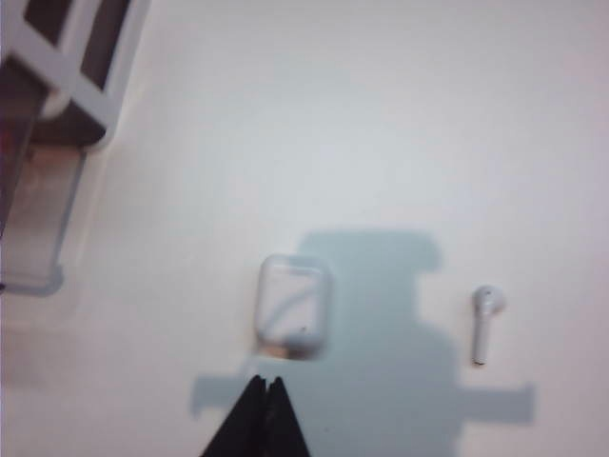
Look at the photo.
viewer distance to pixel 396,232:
27.3cm
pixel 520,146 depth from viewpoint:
27.9cm
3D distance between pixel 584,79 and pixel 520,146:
6.6cm
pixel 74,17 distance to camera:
28.1cm
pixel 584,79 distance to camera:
28.7cm
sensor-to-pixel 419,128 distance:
29.3cm
